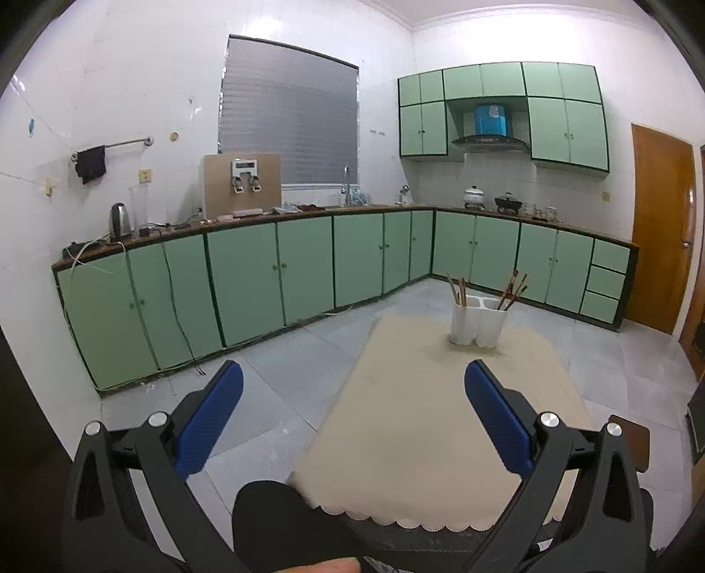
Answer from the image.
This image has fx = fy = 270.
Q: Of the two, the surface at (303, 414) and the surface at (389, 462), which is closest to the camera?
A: the surface at (389, 462)
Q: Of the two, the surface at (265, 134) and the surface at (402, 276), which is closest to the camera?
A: the surface at (265, 134)
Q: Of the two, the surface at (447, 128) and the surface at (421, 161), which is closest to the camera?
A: the surface at (447, 128)
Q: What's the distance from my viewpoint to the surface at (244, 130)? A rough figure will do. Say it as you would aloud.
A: five feet
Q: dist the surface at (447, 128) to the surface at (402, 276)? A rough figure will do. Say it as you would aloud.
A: six feet
